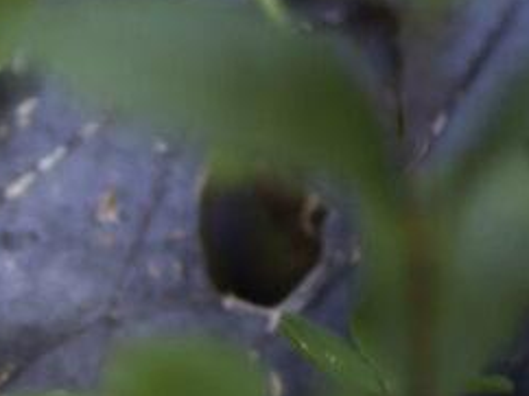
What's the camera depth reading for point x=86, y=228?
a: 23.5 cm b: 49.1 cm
b
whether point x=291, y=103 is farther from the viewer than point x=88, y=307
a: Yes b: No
b
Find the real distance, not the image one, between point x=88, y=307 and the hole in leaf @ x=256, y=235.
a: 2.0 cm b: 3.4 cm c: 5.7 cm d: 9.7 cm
b
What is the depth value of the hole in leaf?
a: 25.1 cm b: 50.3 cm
b
